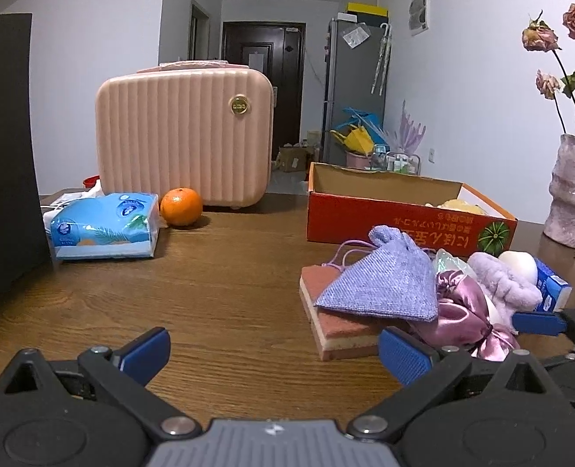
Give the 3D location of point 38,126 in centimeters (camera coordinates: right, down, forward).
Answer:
(-241.3, -108.8, 240.4)

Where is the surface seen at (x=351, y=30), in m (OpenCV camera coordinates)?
(0.601, -1.879, 2.580)

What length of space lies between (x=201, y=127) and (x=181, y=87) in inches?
2.89

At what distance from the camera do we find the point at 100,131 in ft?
1.559

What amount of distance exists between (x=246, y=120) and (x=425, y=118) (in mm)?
1845

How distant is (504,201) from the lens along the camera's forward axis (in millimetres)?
1110

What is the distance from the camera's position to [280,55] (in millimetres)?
4236

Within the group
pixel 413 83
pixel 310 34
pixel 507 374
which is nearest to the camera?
pixel 507 374

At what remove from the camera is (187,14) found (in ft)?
8.890

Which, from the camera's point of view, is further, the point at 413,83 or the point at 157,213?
the point at 413,83

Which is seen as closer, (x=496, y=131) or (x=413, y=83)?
(x=496, y=131)

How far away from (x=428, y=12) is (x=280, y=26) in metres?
2.987

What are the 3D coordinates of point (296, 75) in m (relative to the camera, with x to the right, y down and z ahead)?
(0.144, -2.284, 4.358)

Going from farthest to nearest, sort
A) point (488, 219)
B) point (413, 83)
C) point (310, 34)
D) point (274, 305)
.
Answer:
point (310, 34)
point (413, 83)
point (488, 219)
point (274, 305)

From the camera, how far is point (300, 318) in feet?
0.968

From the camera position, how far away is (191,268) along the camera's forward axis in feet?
1.204

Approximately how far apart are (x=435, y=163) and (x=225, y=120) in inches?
65.37

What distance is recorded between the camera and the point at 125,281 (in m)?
0.328

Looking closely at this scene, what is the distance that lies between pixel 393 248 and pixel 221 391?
176 mm

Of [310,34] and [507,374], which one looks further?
[310,34]

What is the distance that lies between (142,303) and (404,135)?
2.420 meters

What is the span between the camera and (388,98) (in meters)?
2.765

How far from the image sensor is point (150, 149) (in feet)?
1.619
